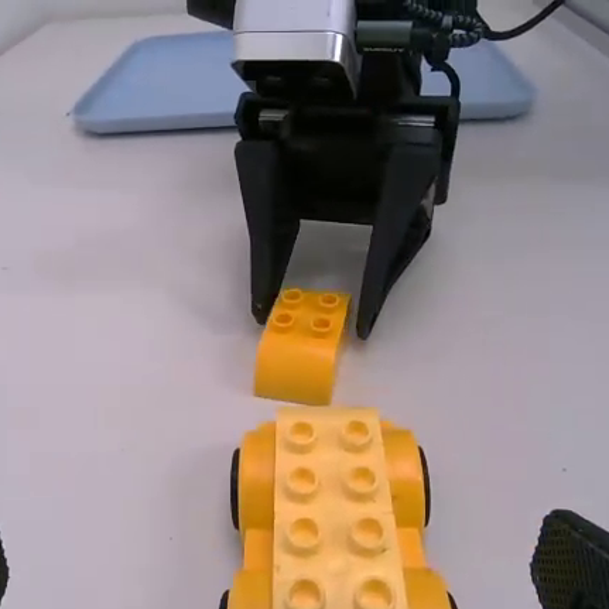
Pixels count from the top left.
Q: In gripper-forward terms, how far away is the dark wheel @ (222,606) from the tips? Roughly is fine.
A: 3 cm more.
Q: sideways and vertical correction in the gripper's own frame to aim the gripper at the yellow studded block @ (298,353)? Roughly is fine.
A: Shift 1 cm to the right and 3 cm down.
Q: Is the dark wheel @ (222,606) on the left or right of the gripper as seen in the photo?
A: I'd say left.
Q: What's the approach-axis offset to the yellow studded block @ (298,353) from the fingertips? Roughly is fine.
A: Around 13 cm to go.
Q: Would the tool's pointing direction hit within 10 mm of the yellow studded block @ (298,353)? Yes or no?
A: no
